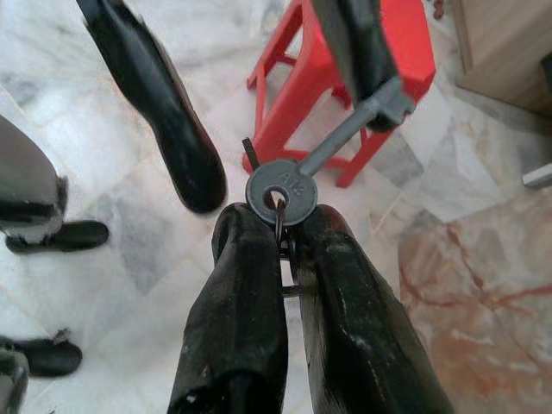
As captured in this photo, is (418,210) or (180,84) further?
(418,210)

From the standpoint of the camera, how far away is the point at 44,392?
2.110 ft

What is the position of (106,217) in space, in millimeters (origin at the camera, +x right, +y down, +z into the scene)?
(-386, 36, 781)

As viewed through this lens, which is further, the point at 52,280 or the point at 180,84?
the point at 52,280

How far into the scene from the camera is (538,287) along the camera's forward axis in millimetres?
463

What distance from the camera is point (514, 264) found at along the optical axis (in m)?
0.50

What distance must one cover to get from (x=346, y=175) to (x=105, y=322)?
2.215 ft

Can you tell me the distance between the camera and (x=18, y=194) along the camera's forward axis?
33.8cm

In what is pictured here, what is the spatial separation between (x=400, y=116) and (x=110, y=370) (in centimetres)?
77.7

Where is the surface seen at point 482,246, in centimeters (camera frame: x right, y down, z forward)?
(33.3, 7.2, 55.7)

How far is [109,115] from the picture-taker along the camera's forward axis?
0.87m

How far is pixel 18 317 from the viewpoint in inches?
26.27

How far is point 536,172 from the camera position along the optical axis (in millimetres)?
1220

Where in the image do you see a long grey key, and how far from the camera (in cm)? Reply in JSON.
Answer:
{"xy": [281, 189], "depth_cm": 8.9}

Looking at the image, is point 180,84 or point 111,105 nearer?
point 180,84

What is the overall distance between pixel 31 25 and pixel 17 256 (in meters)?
0.62

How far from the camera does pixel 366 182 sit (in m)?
1.04

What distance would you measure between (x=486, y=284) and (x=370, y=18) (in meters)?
0.56
